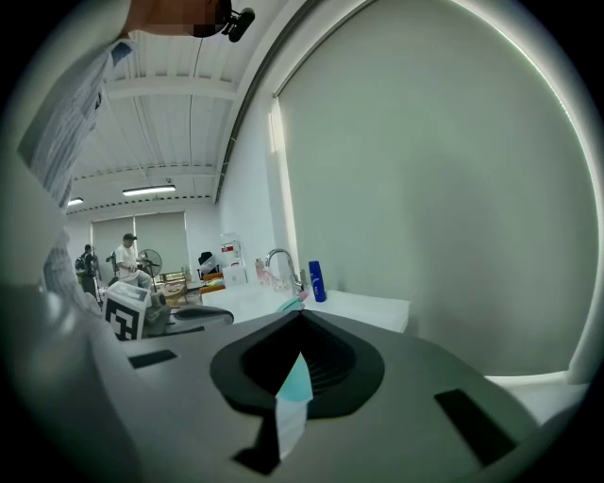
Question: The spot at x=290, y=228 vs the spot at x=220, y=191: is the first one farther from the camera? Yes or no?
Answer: No.

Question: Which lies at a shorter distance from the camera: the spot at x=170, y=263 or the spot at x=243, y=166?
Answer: Looks like the spot at x=243, y=166.

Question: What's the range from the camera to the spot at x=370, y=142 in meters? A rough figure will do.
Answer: 0.5 meters, roughly.

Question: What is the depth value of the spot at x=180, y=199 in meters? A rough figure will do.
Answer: It's roughly 3.6 meters from the lens.

